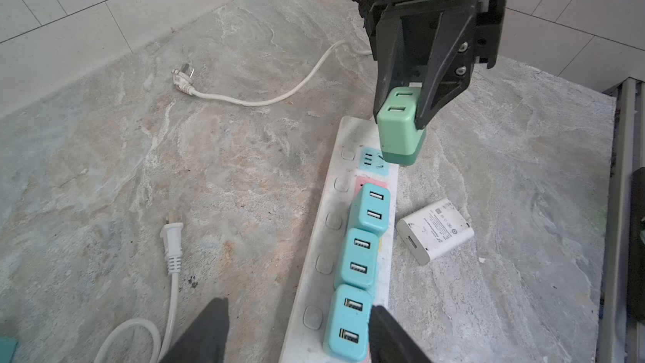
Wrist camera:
**Move the jaws to point at the mint green plug at 401,140: how far each way? In millimetres, please. Number only. Count right and up as positive.**
[+74, +14]

**To grab the power strip at 355,164, do I steer left or right?**
right

**Along the direction of approach, how far does the teal plug at 371,202 lie ahead of the tips? In millimetres, please. Number only.**
121

**How much reach is still needed along the approach axis to get level with the power strip at 355,164? In millimetres, please. Number only.**
203

**On which side, left or right, of the fingers is the teal plug at 371,202?**
right

**how far do the fingers have to go forward to get to the mint green plug at 401,140
In millimetres, please. Number only.**
111

